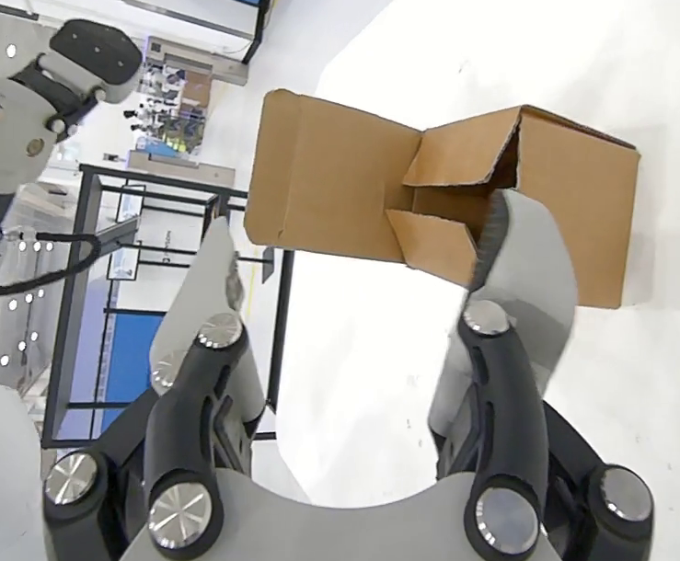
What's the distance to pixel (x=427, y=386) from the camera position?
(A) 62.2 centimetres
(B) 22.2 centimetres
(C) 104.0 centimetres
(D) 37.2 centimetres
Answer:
D
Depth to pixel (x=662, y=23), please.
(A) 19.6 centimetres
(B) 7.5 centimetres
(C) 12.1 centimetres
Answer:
A
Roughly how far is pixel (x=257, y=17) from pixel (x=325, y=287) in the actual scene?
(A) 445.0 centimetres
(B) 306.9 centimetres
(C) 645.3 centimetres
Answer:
A
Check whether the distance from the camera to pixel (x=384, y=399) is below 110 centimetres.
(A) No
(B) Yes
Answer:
B
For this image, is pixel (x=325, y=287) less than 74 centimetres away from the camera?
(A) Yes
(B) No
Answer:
A
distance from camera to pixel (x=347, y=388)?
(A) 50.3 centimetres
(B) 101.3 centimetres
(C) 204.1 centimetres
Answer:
A
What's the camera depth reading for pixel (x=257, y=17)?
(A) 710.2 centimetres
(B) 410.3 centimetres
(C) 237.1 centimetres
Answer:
B
